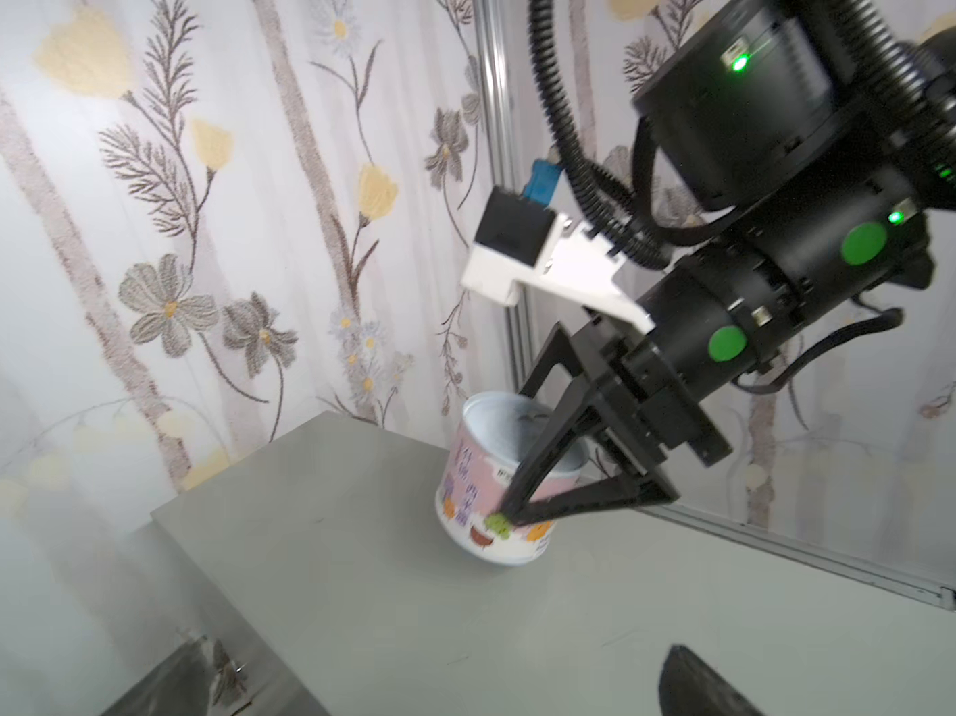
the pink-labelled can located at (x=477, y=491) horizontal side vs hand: Right
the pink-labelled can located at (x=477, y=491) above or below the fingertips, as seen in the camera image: Above
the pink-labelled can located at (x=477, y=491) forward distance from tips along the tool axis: 0.13 meters
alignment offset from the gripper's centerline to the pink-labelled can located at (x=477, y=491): 0.03 meters right / 0.06 meters down
